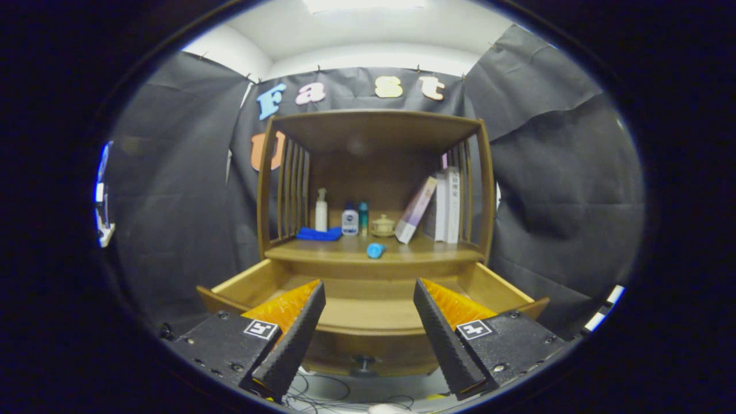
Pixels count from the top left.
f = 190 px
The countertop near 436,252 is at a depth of 0.437 meters.
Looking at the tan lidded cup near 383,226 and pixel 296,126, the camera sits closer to pixel 296,126.
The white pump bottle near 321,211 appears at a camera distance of 0.681 meters.
